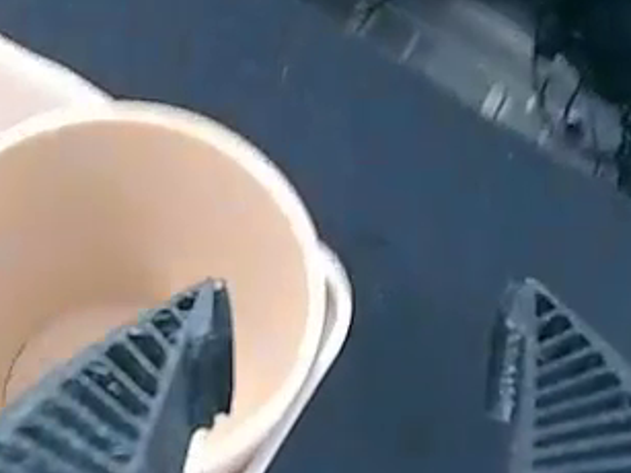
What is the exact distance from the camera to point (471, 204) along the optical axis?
1.312ft

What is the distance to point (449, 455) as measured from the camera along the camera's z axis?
35.9 cm

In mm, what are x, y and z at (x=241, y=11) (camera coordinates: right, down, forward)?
(-32, -99, 401)

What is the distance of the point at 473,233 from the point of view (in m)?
0.39

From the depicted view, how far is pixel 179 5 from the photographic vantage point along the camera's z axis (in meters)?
0.39

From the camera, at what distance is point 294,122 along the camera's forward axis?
389 millimetres

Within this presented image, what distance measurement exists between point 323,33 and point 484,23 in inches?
26.52

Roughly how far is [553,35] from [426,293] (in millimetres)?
693

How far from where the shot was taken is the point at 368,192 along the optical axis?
38.8cm

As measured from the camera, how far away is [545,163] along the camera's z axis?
1.370 ft

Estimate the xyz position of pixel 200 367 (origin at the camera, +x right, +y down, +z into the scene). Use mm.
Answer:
(-15, 17, 122)

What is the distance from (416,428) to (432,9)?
751mm

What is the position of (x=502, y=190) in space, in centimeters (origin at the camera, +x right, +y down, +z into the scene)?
(8.1, -2.0, 40.7)

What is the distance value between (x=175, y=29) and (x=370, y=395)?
17.0 cm

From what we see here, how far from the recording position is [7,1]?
37.2cm

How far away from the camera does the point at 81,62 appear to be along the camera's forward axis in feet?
1.22

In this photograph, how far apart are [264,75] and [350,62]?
41 mm

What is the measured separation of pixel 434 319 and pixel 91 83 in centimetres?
16.7
